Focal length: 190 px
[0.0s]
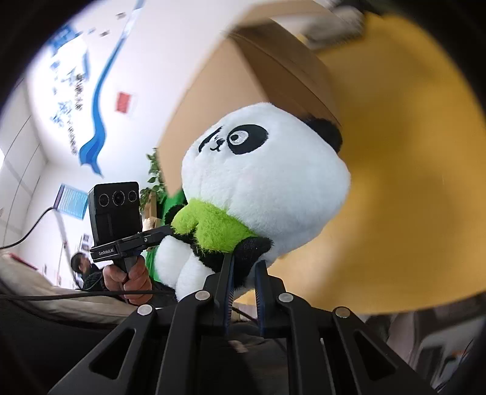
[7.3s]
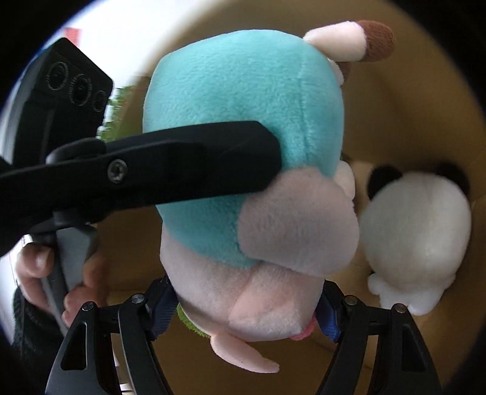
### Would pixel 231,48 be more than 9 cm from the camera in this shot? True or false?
false

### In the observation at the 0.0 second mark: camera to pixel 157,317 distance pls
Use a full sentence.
Pixel 157,317 appears at a camera distance of 6.7 cm.

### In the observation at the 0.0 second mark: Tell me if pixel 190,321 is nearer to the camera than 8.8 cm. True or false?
true

